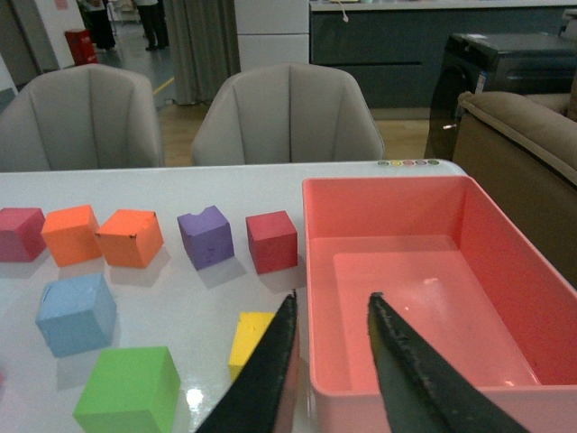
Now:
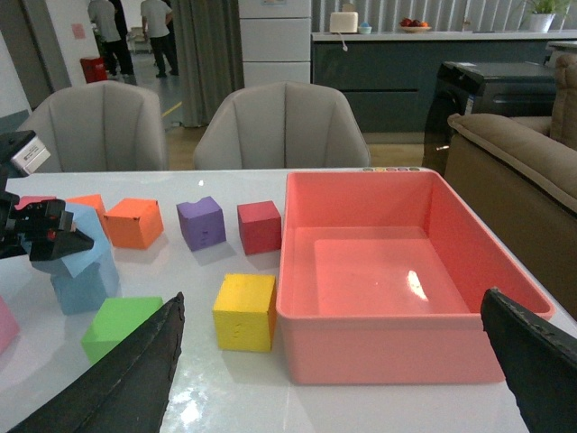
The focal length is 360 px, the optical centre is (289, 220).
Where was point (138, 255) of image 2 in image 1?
[137, 276]
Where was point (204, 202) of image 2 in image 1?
[208, 213]
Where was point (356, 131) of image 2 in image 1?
[368, 118]
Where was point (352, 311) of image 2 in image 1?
hidden
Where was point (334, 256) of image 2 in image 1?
[356, 275]
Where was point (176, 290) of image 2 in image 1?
[182, 320]
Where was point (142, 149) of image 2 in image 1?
[135, 141]
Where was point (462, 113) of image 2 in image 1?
[473, 90]
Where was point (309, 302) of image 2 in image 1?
[334, 336]
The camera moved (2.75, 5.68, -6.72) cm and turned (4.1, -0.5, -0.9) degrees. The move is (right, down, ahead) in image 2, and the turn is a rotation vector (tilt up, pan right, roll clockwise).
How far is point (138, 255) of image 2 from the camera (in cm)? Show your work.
In image 1: (137, 276)
Lens distortion: small
With the camera's turn undone = (137, 276) rotated by (-4.1, 0.5, 0.9) degrees = (138, 300)
Shift in y = 300 - 255 = 45 px
Pixels from centre = 300 - 220 = 80 px
Depth = (focal length * move down - pixels from centre * move ahead) / shift = (360 * 5.68 - 80 * (-6.72)) / 45 = (2044.8 - (-537.6)) / 45 = 2582.4 / 45 = 57.4 cm
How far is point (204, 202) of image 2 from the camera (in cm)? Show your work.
In image 1: (208, 213)
Lens distortion: small
With the camera's turn undone = (208, 213) rotated by (-4.1, 0.5, 0.9) degrees = (211, 238)
Shift in y = 238 - 202 = 36 px
Pixels from centre = 238 - 220 = 18 px
Depth = (focal length * move down - pixels from centre * move ahead) / shift = (360 * 5.68 - 18 * (-6.72)) / 36 = (2044.8 - (-120.96)) / 36 = 2165.76 / 36 = 60.2 cm
